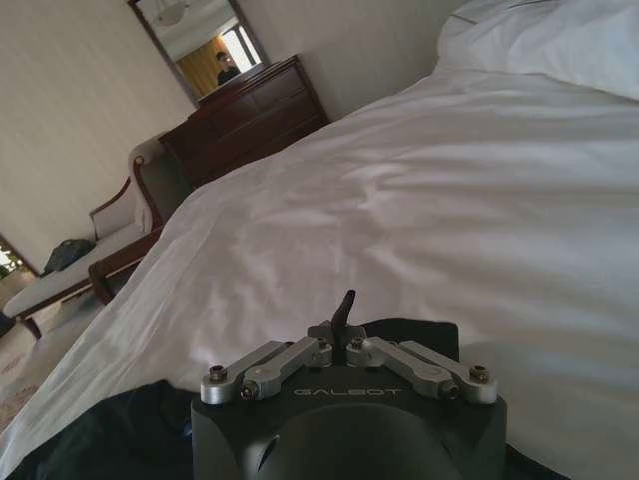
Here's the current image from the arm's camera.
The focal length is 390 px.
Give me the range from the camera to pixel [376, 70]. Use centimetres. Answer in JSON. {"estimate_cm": 308.0}
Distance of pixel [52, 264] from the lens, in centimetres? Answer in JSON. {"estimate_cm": 328.5}
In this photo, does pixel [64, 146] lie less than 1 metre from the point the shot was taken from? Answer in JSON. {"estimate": false}
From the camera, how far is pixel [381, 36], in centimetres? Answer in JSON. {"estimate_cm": 297.1}
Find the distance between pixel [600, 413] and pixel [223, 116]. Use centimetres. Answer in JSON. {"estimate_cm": 286.1}
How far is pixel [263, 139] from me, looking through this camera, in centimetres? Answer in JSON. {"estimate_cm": 284.2}
